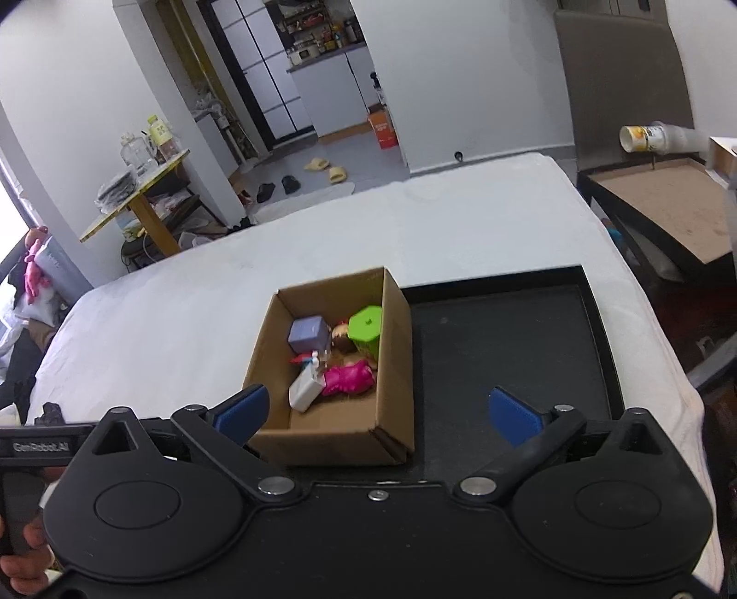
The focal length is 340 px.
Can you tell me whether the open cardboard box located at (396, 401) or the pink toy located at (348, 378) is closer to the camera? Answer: open cardboard box
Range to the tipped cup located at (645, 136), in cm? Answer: 51
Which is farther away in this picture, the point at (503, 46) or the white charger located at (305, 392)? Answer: point at (503, 46)
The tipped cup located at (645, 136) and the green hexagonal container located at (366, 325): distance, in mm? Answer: 725
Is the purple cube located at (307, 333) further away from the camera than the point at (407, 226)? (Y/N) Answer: N
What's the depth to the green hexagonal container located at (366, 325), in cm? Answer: 38
